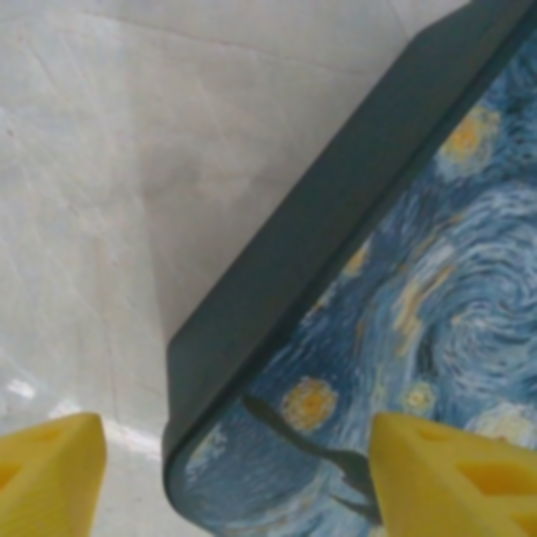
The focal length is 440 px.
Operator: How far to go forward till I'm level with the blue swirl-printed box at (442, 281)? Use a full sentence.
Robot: Counting only the direction the gripper points, the blue swirl-printed box at (442, 281) is ahead of the jaw tips by 2.1 cm.
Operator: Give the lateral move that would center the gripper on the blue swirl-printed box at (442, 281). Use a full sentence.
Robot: To be in line with the blue swirl-printed box at (442, 281), the fingertips should slide 4.7 cm right.
